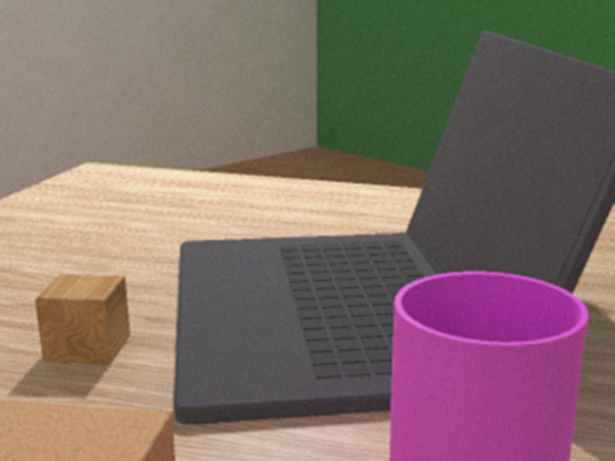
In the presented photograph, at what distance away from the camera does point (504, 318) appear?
0.462 metres

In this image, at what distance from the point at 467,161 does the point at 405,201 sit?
9.93 inches

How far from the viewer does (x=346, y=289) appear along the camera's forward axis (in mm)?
695

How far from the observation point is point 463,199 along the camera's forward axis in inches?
28.30

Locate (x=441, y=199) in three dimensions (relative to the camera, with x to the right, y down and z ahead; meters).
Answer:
(0.117, -0.027, 0.768)

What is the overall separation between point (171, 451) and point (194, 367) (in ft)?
0.393

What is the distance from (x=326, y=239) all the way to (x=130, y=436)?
1.368 feet

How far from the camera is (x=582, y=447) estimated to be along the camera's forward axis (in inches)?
19.34

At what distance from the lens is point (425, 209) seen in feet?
2.625

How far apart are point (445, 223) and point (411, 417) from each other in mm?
352

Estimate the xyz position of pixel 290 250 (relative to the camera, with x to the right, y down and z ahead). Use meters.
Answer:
(-0.015, 0.018, 0.785)

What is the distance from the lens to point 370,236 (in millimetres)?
827

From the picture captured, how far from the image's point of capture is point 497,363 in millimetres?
376

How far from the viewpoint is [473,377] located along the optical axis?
381 mm
